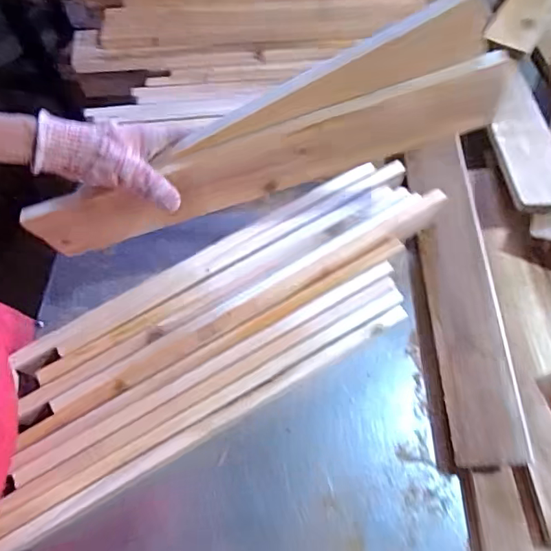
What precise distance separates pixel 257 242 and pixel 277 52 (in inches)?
12.95

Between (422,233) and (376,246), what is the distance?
0.106 meters

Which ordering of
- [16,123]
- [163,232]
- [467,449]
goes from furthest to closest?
1. [163,232]
2. [467,449]
3. [16,123]

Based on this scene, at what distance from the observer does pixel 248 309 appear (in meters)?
0.568

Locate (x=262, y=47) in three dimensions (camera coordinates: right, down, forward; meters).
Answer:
(-0.020, -0.347, 0.740)

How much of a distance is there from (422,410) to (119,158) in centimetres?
45.2

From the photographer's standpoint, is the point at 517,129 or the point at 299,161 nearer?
the point at 299,161

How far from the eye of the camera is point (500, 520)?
1.732 feet

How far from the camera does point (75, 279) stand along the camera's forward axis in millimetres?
676

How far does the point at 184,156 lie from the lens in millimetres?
483

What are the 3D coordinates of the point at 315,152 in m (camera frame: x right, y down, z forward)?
(0.040, -0.123, 0.490)

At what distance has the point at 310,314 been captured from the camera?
56.9 cm

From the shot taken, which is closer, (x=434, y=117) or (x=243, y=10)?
(x=434, y=117)

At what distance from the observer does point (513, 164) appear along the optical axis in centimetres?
67.9

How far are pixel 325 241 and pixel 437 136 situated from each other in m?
0.176

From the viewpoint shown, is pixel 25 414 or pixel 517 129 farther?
pixel 517 129

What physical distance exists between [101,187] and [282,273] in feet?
0.738

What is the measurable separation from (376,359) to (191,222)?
1.032 ft

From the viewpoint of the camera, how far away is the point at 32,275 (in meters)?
1.316

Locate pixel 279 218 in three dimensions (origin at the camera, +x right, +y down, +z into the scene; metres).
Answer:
(0.005, -0.073, 0.618)

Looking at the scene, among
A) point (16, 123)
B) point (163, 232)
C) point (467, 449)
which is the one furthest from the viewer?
point (163, 232)

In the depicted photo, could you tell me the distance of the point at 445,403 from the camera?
590 mm

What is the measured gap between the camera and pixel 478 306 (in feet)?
2.010
